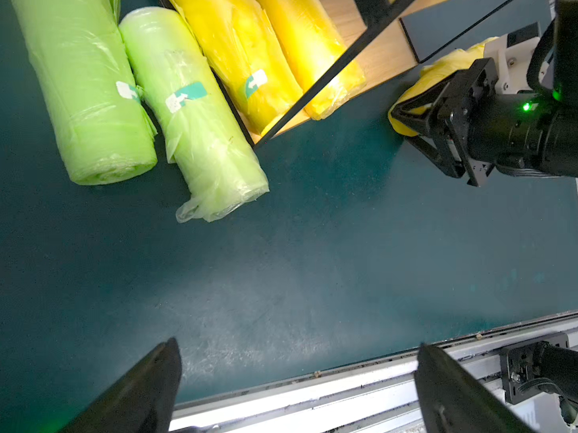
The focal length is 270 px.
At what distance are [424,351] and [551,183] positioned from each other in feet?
2.097

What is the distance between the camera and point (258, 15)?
0.631ft

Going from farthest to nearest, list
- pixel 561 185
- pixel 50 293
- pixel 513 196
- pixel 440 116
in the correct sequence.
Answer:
pixel 561 185, pixel 513 196, pixel 440 116, pixel 50 293

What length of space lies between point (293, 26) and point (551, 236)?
0.586 m

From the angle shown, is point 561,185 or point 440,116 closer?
point 440,116

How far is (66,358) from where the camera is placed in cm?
18.2

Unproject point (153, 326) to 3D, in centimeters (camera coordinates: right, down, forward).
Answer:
(-10.0, 7.6, 20.4)

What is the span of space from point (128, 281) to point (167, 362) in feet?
0.442

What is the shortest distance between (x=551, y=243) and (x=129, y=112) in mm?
669

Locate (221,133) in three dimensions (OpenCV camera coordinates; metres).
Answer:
(-0.047, -0.055, 0.186)

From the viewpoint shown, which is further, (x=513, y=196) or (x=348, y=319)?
(x=513, y=196)

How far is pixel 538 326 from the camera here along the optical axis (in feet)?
1.393

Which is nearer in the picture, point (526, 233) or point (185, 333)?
point (185, 333)

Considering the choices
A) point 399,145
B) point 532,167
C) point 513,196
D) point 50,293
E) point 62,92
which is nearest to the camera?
point 62,92

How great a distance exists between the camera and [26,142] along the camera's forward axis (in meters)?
0.182

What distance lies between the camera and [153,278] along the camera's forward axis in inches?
8.12

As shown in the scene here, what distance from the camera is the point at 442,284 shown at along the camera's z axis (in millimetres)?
340

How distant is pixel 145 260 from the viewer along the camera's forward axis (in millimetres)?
205

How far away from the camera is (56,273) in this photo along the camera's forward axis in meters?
0.183

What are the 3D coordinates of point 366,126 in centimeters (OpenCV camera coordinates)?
(9.2, -10.0, 31.1)

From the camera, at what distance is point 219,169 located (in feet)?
0.604

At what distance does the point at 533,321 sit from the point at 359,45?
1.768ft

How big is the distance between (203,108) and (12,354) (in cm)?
18.6
